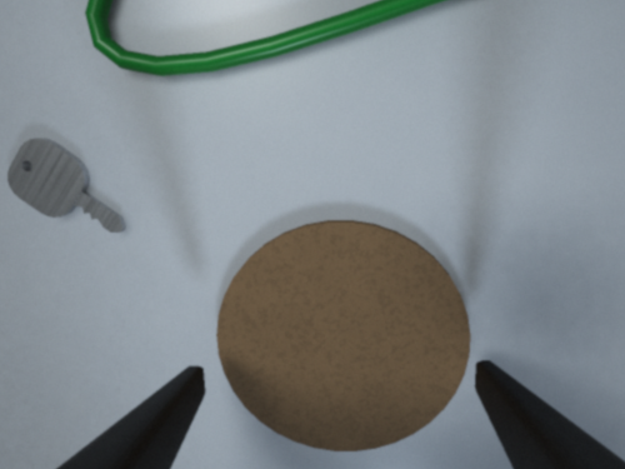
(1) what depth is the key at (56, 183) at
Measure in millimetres. No need to be exact.
Solution: 157 millimetres
(2) Work out how far the spot at (403, 319) is from the camera's viewpoint. Measure in millimetres. No need to be exact.
Solution: 155 millimetres
(3) If I'm looking through this camera, how far away is the coaster at (343, 335) (millimetres)? No need to be exact.
Solution: 160 millimetres
(4) Is it the spot at (368, 0) or the spot at (245, 238) that's farther from the camera?
Solution: the spot at (245, 238)
(5) What's the spatial distance between the coaster at (343, 335) and the key at (56, 183) (millimetres)? No need to be exact.
Solution: 122 millimetres
(6) dist the spot at (30, 38) to the spot at (371, 159) (millimetres)? No need to be exact.
Solution: 127 millimetres
(7) So how far is the spot at (245, 238) from the spot at (403, 319) (millimetres)? No need to be exact.
Solution: 69 millimetres
(8) 80 millimetres — is the spot at (564, 210) closer than that to the camera?
Solution: no
